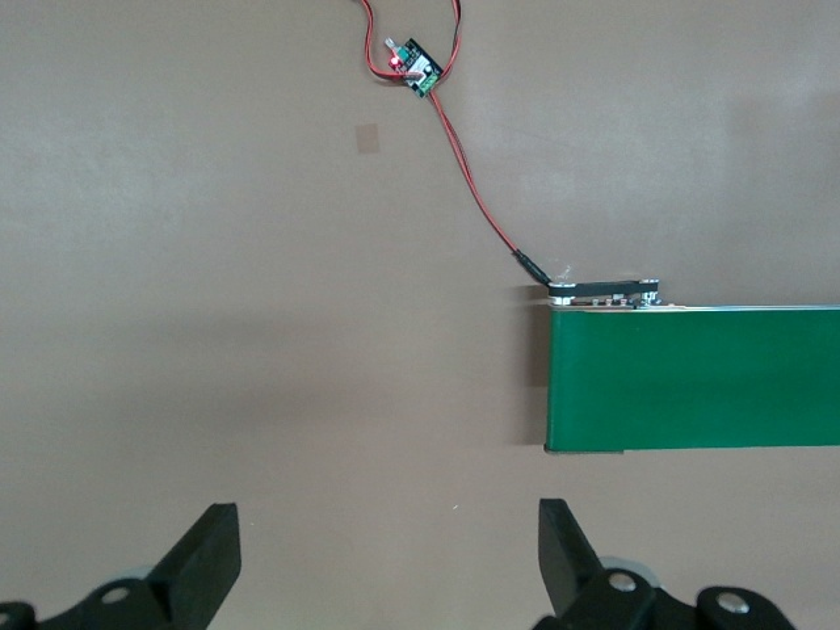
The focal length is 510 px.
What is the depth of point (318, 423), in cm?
59.6
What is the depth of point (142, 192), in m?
0.55
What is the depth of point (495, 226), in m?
0.56
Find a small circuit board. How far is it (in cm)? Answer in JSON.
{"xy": [410, 59], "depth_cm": 51.7}
